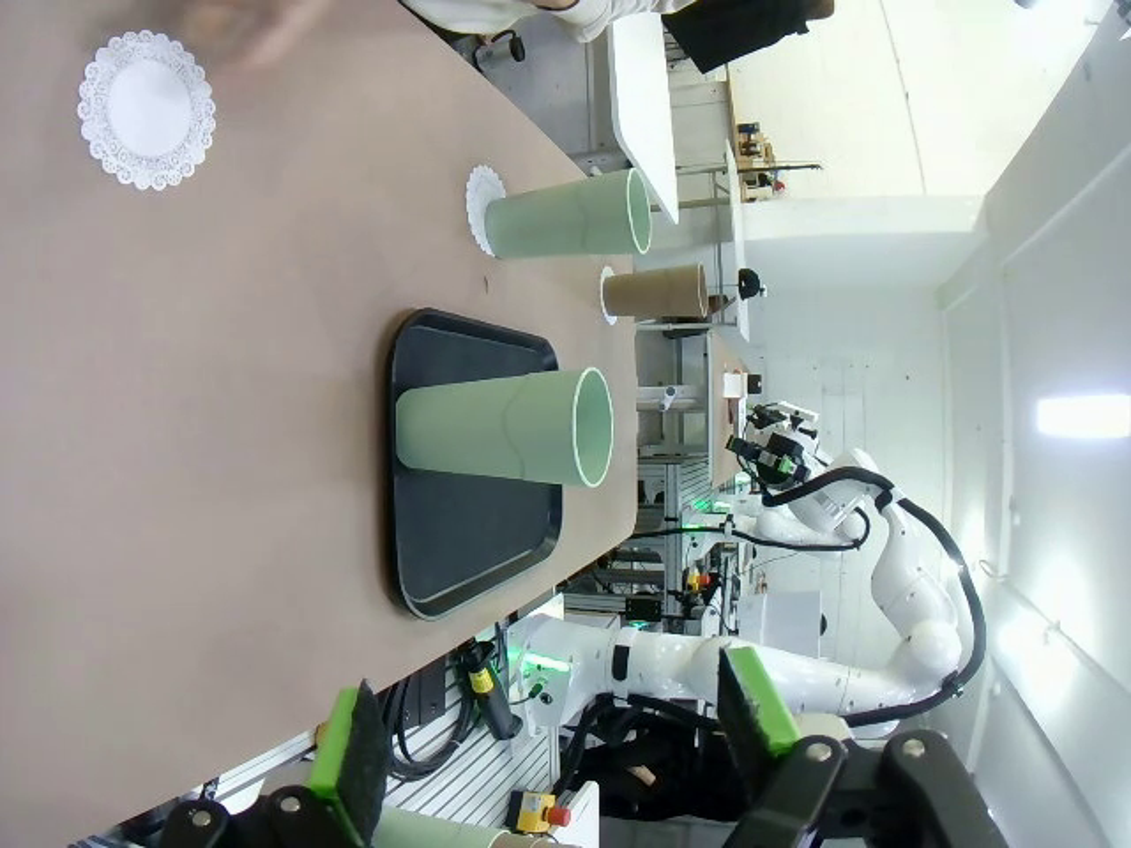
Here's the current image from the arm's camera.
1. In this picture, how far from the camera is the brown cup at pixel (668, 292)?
96.4 cm
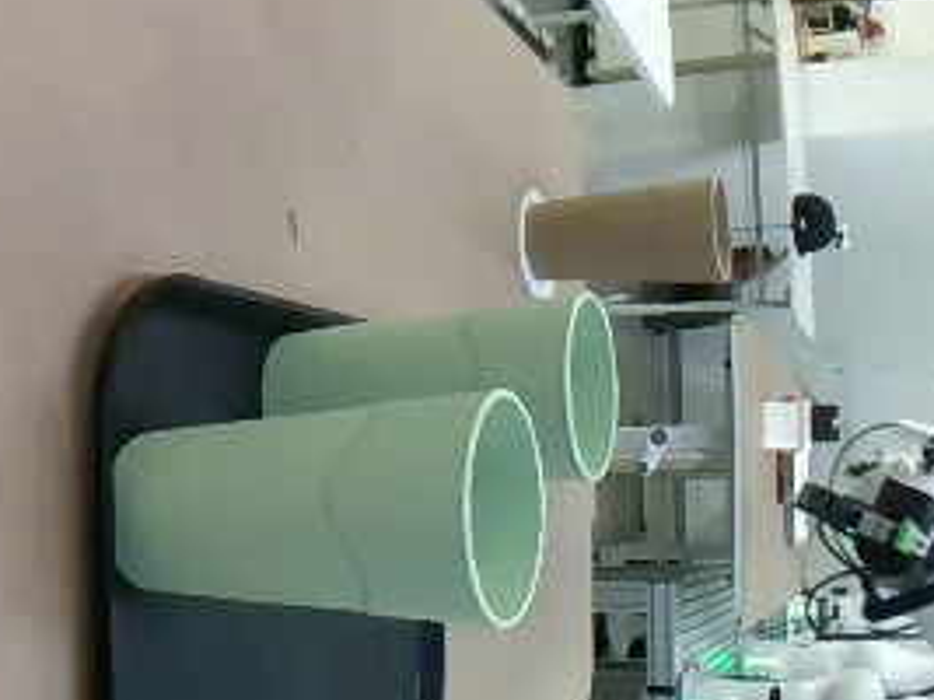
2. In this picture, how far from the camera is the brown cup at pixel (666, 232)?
95.7 cm
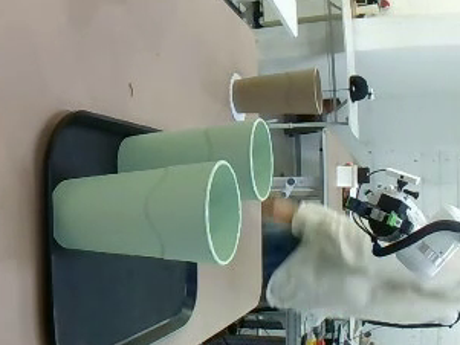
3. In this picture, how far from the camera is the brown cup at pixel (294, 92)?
95.8 cm
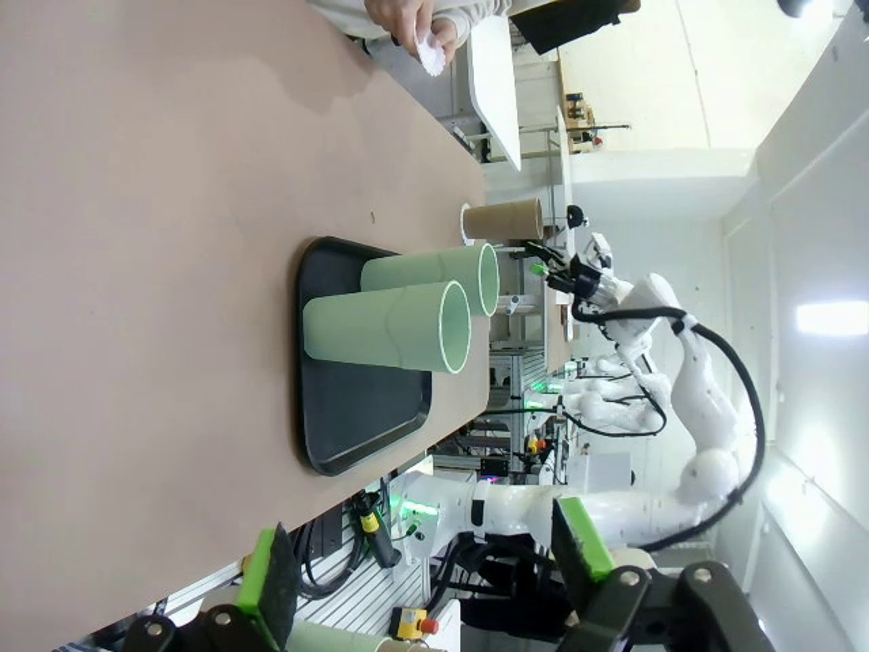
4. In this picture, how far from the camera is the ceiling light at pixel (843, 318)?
200.2 cm
